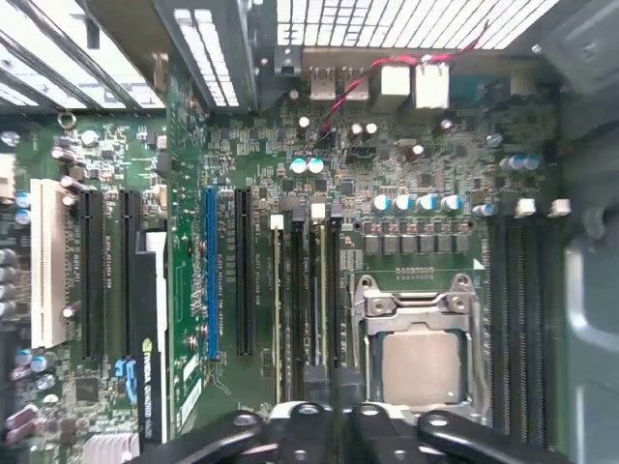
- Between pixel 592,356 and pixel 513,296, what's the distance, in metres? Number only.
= 0.050
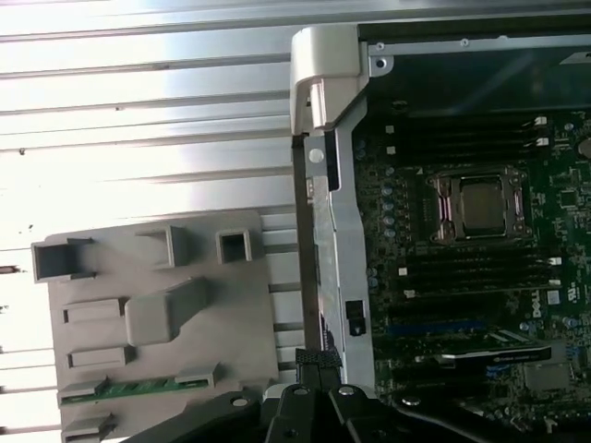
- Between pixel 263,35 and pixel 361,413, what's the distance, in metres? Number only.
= 0.379
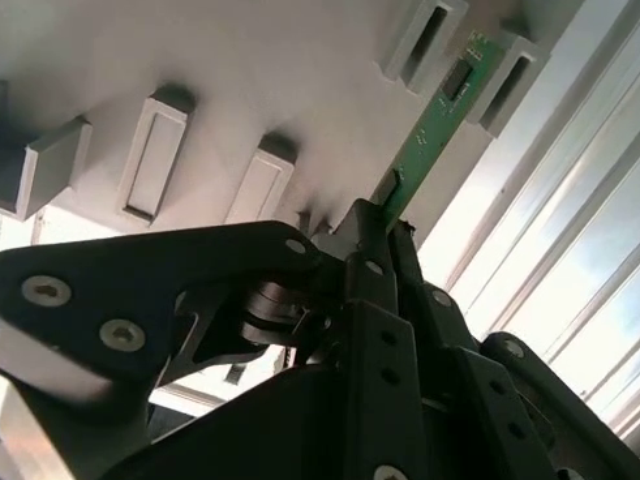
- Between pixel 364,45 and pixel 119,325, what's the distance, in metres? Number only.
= 0.166
